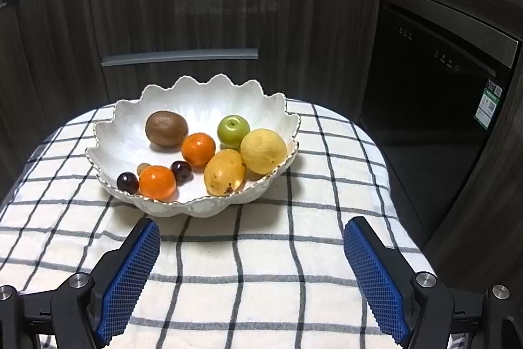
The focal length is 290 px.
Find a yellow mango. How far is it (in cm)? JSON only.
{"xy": [224, 172], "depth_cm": 33.6}
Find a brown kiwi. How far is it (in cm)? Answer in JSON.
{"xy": [166, 129], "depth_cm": 40.3}
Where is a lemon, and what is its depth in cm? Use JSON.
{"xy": [263, 151], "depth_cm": 33.1}
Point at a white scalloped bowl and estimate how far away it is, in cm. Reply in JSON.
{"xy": [125, 120], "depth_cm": 42.2}
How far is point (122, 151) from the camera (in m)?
0.397
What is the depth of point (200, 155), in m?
0.371
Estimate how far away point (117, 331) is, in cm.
6.5
